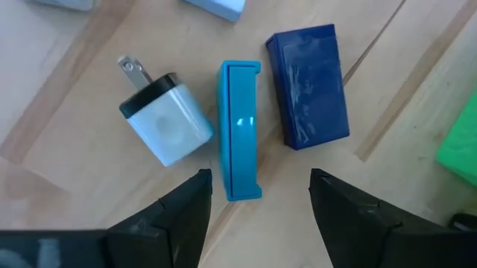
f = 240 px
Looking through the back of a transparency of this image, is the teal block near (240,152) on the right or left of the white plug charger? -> Left
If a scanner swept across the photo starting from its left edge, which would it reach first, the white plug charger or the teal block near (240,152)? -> The white plug charger
